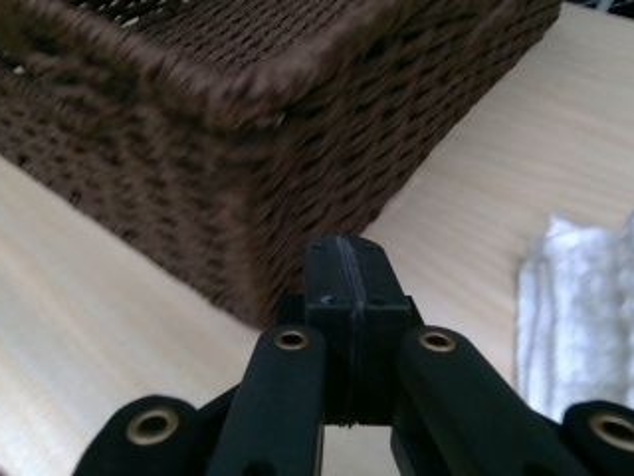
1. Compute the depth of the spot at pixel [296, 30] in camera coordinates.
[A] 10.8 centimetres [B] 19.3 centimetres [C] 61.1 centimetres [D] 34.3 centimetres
[D]
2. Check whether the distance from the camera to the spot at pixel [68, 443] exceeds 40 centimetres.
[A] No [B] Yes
[A]
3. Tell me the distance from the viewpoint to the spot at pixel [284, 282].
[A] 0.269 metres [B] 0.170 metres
[B]
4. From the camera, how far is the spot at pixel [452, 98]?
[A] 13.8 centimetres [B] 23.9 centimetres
[B]
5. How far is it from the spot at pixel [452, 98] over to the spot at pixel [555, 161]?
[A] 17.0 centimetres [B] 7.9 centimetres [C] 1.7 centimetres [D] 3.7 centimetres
[B]
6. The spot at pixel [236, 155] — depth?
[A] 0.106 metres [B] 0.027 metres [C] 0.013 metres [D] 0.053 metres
[A]
